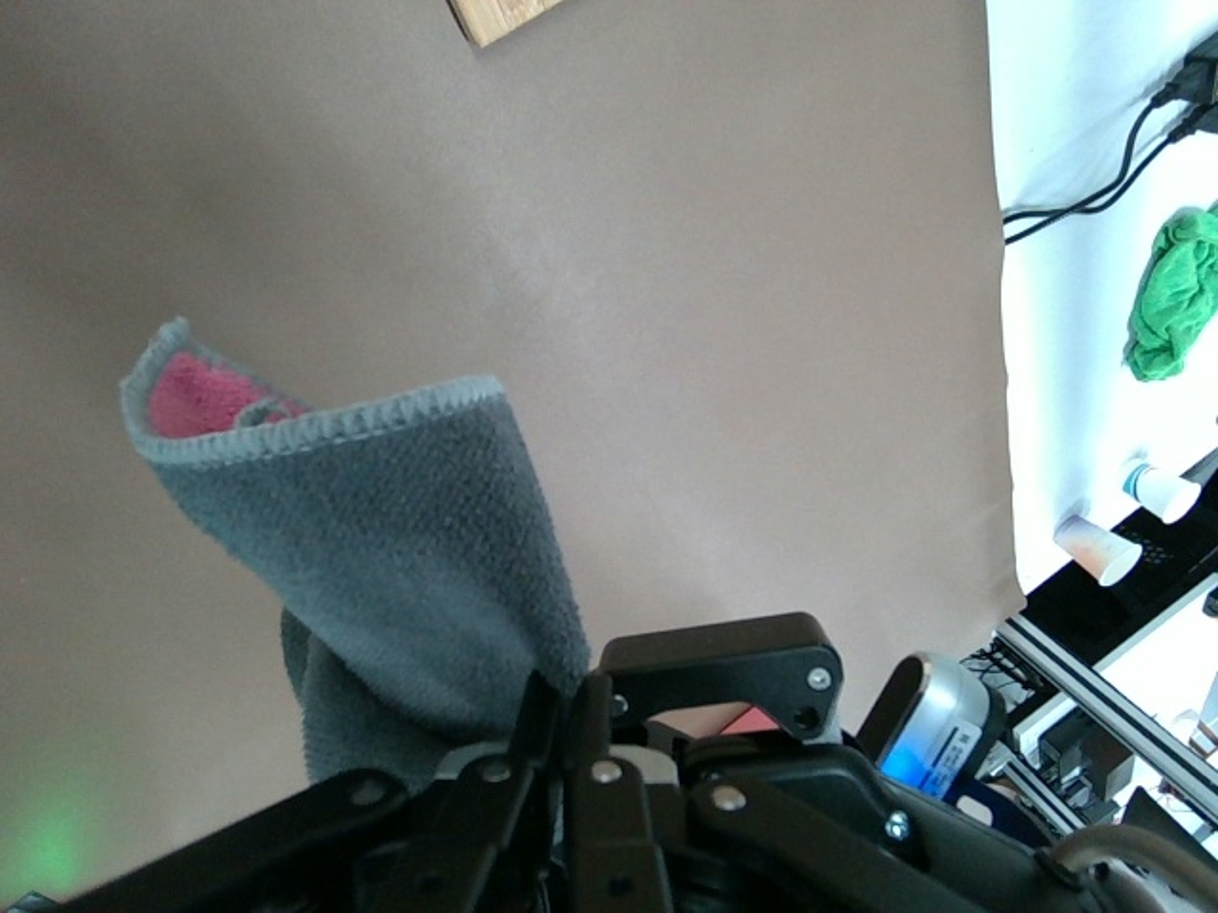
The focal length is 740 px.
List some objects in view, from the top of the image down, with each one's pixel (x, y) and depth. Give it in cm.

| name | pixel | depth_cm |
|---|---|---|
| green cloth | [1177, 301] | 82.4 |
| white paper cup | [1169, 497] | 101.2 |
| white paper cup | [1104, 554] | 99.6 |

